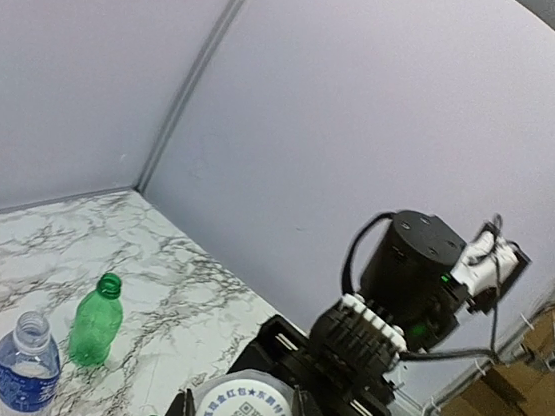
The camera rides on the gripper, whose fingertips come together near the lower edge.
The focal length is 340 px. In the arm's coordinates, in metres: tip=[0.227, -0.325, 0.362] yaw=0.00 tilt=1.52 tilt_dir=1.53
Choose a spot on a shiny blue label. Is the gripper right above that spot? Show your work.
Shiny blue label: at (25, 394)
Going straight down, the gripper lands: below the picture
Gap right in the picture ≈ -0.094 m
Gap up in the picture ≈ 0.080 m
Picture right, in the arm's axes = (cos(yaw), sin(yaw)) = (cos(0.00), sin(0.00)) = (1.000, 0.000)
Picture up, in the arm's axes = (-sin(yaw), cos(yaw)) = (0.000, 1.000)
Move = gap right · picture right + gap up · picture up = -0.094 · (1.000, 0.000) + 0.080 · (0.000, 1.000) = (-0.094, 0.080) m
Goal = tip + move = (0.227, -0.325) + (-0.094, 0.080) = (0.133, -0.245) m
Length of the move = √((-0.094)² + 0.080²) = 0.123 m
Lined up (within 0.02 m)? 0.123 ≥ 0.02, so no
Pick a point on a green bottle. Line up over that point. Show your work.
Green bottle: at (98, 317)
Going straight down, the gripper lands: below the picture
Gap right in the picture ≈ -0.063 m
Gap up in the picture ≈ 0.230 m
Picture right, in the arm's axes = (cos(yaw), sin(yaw)) = (cos(0.00), sin(0.00)) = (1.000, 0.000)
Picture up, in the arm's axes = (-sin(yaw), cos(yaw)) = (0.000, 1.000)
Move = gap right · picture right + gap up · picture up = -0.063 · (1.000, 0.000) + 0.230 · (0.000, 1.000) = (-0.063, 0.230) m
Goal = tip + move = (0.227, -0.325) + (-0.063, 0.230) = (0.164, -0.095) m
Length of the move = √((-0.063)² + 0.230²) = 0.238 m
Lined up to begin with (within 0.02 m)? 0.238 ≥ 0.02, so no
